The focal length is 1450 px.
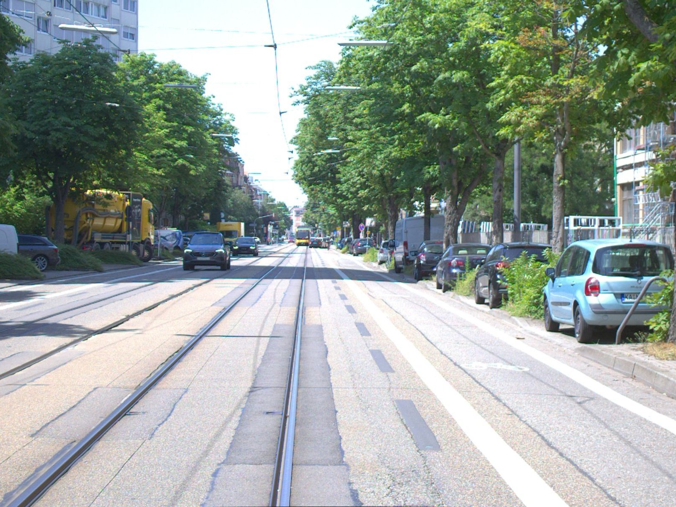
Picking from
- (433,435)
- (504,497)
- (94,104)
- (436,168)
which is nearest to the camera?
(504,497)

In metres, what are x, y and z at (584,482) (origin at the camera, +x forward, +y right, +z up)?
(9.27, 1.58, -1.45)

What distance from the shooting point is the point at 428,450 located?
409 inches

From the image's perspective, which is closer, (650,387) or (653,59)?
(650,387)

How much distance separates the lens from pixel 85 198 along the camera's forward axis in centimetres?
7328

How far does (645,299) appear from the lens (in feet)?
71.6

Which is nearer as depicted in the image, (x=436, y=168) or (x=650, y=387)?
(x=650, y=387)

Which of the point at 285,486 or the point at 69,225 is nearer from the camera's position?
the point at 285,486

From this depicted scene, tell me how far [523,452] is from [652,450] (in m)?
1.17

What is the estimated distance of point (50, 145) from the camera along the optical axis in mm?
68624

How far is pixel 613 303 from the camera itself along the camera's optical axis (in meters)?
21.7

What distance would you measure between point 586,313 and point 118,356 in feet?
26.7

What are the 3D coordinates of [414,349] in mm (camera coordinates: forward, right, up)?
(19786, 1039, -1298)

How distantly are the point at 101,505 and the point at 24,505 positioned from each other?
52 cm

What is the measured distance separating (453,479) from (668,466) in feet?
6.38

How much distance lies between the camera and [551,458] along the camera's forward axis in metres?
10.3

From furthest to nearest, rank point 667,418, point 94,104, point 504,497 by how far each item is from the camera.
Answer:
point 94,104, point 667,418, point 504,497

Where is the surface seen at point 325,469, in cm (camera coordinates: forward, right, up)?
(956, -8, -141)

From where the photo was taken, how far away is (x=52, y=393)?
1370 centimetres

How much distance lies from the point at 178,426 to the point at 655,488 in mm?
4044

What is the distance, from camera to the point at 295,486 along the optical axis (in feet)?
29.6

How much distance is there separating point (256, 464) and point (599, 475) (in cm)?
228

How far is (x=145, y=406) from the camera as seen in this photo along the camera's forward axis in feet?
42.2
